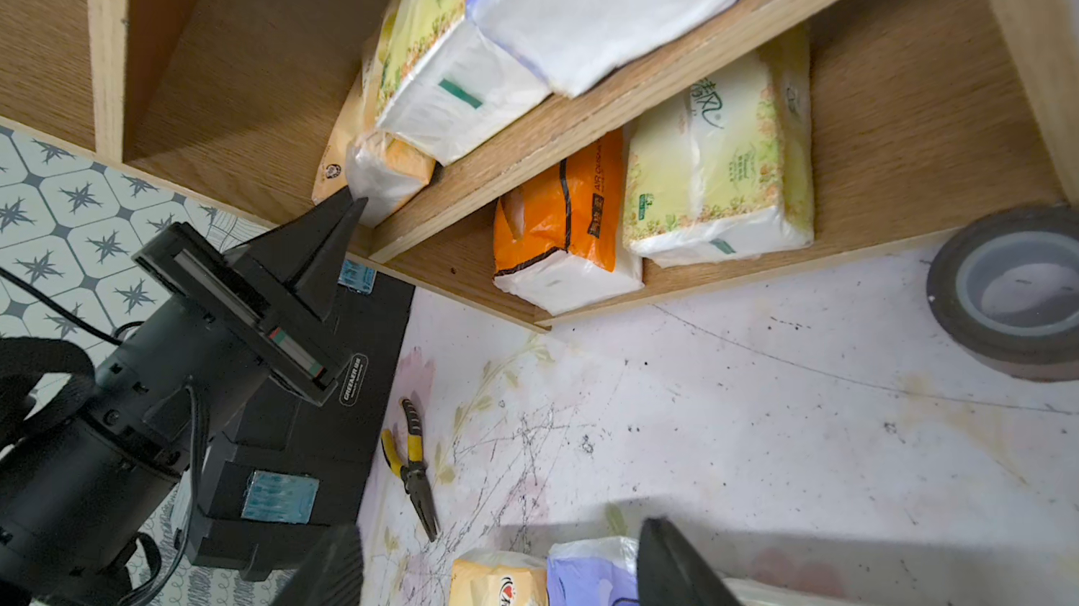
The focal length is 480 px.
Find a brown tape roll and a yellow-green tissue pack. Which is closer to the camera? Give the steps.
Brown tape roll: at (1041, 279), depth ≈ 19.1 cm
Yellow-green tissue pack: at (719, 168), depth ≈ 25.2 cm
Depths: 19.1 < 25.2
Answer: brown tape roll
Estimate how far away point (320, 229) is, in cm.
25.0
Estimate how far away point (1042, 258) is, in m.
0.181
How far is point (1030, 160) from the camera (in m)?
0.190
